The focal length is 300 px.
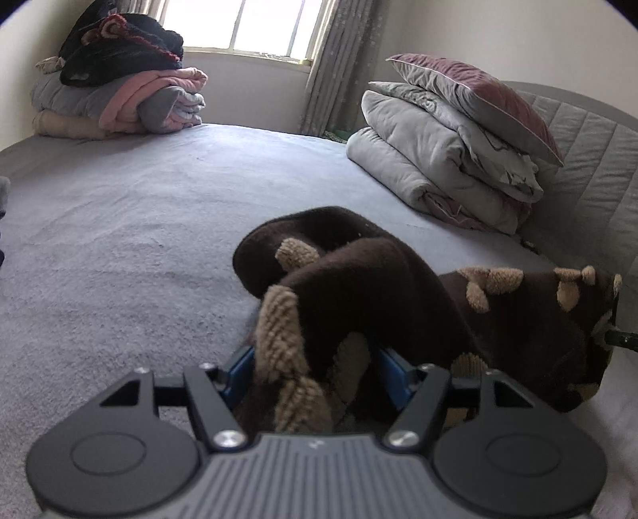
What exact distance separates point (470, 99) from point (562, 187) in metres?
0.53

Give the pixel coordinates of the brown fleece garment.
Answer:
(359, 288)

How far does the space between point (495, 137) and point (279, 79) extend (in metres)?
1.95

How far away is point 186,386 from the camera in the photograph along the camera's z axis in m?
0.08

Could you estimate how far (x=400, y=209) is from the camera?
27.86 inches

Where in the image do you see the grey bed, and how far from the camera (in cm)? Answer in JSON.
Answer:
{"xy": [132, 223], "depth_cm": 36.9}

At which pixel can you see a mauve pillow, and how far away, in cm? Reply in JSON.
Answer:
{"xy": [474, 95], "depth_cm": 49.7}

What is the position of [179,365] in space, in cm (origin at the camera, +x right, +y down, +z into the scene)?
(-11.1, 6.8, 21.6)

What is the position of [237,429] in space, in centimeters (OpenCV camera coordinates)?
(-1.9, 3.5, 6.2)

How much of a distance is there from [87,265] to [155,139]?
767mm

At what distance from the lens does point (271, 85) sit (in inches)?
77.53

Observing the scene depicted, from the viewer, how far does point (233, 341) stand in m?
0.25

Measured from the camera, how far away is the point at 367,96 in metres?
0.98

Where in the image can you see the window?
(239, 24)

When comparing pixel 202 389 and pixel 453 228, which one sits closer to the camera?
pixel 202 389

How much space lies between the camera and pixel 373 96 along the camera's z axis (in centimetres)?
95.2

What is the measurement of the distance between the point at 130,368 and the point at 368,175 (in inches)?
35.59

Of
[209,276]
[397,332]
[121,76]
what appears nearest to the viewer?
[397,332]

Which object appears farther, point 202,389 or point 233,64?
point 233,64

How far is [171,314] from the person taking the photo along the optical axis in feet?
0.84

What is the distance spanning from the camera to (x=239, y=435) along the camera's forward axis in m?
0.06
